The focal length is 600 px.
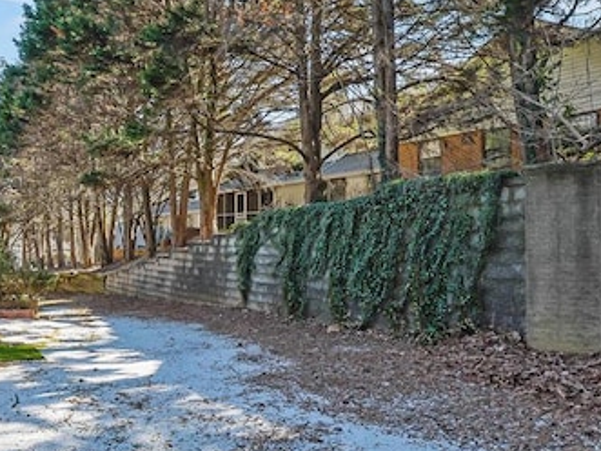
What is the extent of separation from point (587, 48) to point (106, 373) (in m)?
10.9

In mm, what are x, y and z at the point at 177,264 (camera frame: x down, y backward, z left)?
(1067, -15976, 3384)

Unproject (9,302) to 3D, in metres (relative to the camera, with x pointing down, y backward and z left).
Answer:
(1.98, -14.46, 7.46)

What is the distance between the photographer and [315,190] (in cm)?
1335

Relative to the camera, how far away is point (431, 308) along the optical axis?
824 cm

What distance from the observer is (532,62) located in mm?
9106

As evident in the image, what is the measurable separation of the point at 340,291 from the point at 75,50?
989 centimetres

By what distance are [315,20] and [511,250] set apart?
22.7ft

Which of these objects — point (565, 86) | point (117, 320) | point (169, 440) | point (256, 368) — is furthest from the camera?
point (565, 86)

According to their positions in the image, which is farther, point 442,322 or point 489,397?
point 442,322

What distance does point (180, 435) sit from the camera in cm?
455

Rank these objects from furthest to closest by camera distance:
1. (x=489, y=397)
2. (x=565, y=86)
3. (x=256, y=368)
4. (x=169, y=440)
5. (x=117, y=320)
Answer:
(x=565, y=86) > (x=117, y=320) > (x=256, y=368) > (x=489, y=397) > (x=169, y=440)

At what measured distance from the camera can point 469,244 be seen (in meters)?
8.02

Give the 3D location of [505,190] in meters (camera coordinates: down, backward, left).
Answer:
(-0.41, -7.70, -2.43)

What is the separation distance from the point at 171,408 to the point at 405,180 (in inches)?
209

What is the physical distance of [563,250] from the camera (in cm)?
695

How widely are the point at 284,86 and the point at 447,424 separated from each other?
1105cm

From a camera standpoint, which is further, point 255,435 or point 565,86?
point 565,86

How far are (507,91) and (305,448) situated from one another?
7422 millimetres

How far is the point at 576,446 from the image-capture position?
14.3 ft

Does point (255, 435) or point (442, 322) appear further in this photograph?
point (442, 322)

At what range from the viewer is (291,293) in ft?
36.7

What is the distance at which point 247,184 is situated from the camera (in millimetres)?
23758
